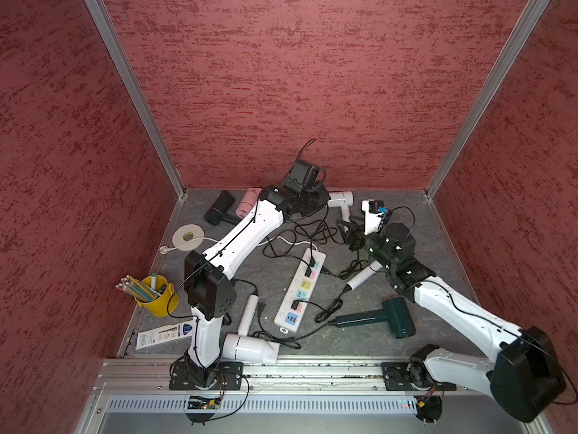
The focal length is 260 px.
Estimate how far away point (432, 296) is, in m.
0.540
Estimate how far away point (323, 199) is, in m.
0.727
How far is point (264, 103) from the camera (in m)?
0.933
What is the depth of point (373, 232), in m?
0.695
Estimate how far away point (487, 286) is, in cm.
91.7
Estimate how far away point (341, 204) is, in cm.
112.8
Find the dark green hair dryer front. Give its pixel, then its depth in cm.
(395, 309), 83.5 cm
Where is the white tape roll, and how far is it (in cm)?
(184, 233), 107.2 cm
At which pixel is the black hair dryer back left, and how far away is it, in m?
(215, 214), 1.074 m
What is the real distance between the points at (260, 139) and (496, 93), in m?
0.835
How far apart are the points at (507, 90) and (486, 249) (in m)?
0.524
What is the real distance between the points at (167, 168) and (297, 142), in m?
0.573
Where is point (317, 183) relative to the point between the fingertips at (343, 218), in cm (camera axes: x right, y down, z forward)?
-8.2, -10.1, -5.4
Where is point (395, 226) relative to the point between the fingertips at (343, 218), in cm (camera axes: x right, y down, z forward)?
9.2, 1.6, -16.8
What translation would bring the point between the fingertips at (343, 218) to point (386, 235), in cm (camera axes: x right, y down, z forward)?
6.5, 3.6, -18.3
